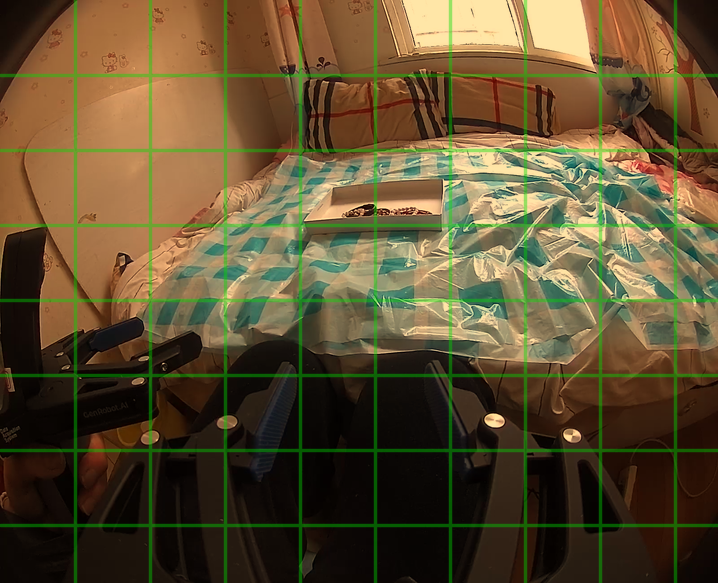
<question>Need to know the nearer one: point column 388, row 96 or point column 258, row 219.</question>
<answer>Point column 258, row 219</answer>
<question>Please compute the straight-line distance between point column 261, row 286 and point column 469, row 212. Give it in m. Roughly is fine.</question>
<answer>0.41 metres</answer>
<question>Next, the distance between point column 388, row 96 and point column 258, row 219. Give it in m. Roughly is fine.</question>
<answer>0.83 metres</answer>
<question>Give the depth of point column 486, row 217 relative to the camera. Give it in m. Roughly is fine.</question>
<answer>0.46 metres</answer>
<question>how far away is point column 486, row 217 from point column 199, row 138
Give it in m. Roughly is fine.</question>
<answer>1.13 metres</answer>
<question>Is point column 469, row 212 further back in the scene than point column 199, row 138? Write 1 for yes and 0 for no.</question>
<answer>0</answer>
